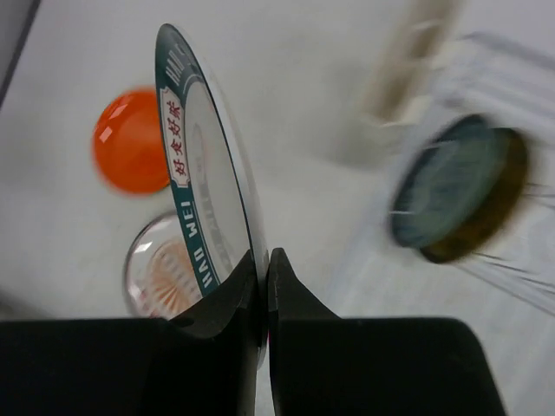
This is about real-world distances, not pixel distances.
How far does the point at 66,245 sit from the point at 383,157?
1.557 feet

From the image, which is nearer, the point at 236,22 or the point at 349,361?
the point at 349,361

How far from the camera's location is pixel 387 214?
1.387 feet

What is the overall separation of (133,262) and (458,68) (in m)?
0.492

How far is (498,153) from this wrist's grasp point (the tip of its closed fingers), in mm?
271

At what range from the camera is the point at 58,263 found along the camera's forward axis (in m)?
0.513

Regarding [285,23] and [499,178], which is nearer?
[499,178]

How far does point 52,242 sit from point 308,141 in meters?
0.414

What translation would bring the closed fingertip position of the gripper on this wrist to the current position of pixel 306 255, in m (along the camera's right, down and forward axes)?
(0.040, 0.038, 0.290)

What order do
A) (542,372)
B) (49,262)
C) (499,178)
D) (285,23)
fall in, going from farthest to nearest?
(49,262), (285,23), (542,372), (499,178)

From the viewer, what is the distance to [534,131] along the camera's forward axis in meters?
0.395

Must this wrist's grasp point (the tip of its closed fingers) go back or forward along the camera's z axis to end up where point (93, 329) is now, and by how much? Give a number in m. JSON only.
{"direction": "back", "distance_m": 0.116}

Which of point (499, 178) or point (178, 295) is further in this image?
point (178, 295)

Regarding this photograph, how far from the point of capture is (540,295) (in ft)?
1.258

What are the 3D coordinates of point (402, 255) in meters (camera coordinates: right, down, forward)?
(0.150, 0.054, 0.416)

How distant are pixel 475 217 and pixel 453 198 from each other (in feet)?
0.084

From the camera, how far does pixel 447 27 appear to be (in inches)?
11.85

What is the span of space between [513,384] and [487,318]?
0.076 m

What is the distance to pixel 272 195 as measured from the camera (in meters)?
0.453

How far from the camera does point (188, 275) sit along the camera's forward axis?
0.463 metres

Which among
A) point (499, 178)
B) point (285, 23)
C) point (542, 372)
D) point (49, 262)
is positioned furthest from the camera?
point (49, 262)

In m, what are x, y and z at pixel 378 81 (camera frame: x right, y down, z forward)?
(0.090, -0.117, 0.310)

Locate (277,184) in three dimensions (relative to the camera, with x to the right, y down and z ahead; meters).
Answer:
(-0.003, -0.035, 0.453)

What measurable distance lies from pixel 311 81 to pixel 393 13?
13.4cm

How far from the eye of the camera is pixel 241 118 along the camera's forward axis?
1.539 ft

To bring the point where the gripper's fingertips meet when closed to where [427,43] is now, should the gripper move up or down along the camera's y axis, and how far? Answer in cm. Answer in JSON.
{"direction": "up", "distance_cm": 16.9}

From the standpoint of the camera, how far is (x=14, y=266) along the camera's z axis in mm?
529
